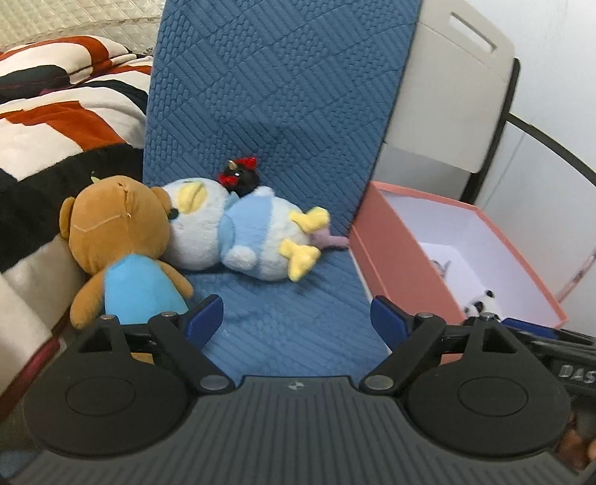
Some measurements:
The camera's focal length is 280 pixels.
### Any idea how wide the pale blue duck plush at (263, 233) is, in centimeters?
12.8 centimeters.

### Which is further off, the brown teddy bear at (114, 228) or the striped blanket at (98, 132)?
The striped blanket.

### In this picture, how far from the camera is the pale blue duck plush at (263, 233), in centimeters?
33.5 centimeters.

